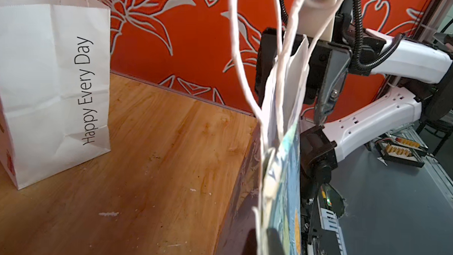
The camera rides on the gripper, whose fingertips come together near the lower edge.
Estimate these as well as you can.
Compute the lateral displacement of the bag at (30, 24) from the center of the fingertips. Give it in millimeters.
294 millimeters left
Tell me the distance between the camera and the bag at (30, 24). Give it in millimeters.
about 321 millimeters
